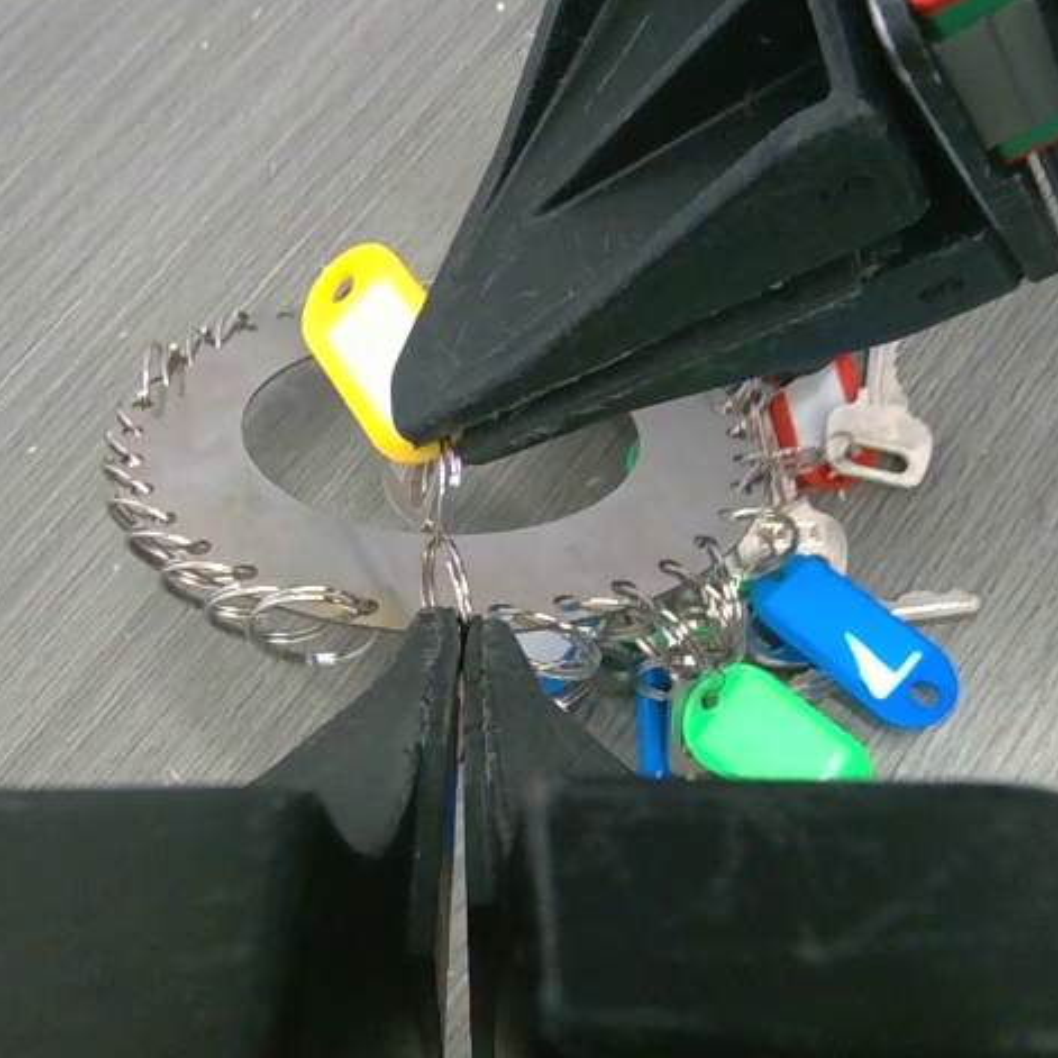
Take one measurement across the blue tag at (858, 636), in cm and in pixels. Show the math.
Real size ≈ 1.8 cm
Endpoints: (829, 675), (882, 607)
Size in pixels = √((882 - 829)² + (675 - 607)²) = 86 px
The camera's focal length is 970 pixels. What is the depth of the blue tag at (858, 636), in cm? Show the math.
Depth = focal length · real size / size in pixels = 970 · 1.8 / 86 = 20.3 cm
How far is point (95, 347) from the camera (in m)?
0.30
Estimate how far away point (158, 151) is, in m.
0.33
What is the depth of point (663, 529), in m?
0.18
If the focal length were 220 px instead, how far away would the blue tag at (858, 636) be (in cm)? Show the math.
Depth = focal length · real size / size in pixels = 220 · 1.8 / 86 = 4.6 cm
